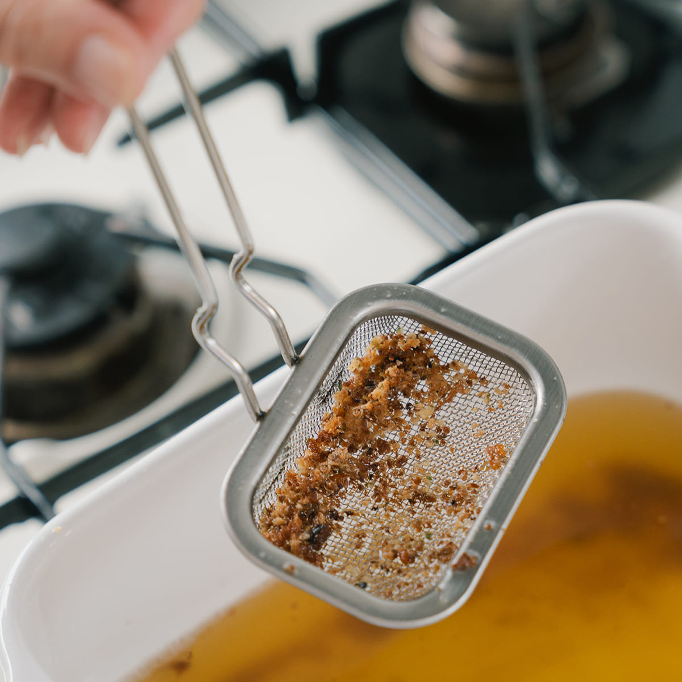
Determine whether the wire mesh screen at (416, 469) is narrower than 7 cm. yes
Hey, how wide's the metal strainer at (420, 457), in centimeters? Number only. 9.3
depth check: the wire handle at (196, 253) vs the metal strainer at (420, 457), which is farther metal strainer
Where along the depth axis is the wire mesh screen at (416, 469), counting from the camera, in centimeters? Number only. 34.7
